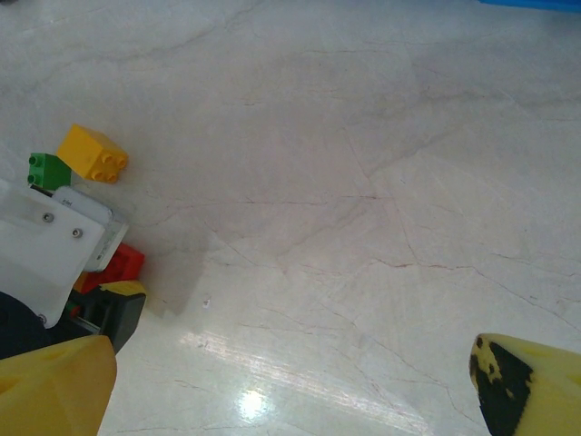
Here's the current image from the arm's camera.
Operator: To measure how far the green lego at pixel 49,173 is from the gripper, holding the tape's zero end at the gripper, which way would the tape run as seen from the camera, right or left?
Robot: Left.
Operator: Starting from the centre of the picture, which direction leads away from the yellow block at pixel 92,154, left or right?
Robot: Right.
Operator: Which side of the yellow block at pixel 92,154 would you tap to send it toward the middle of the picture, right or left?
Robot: Left.
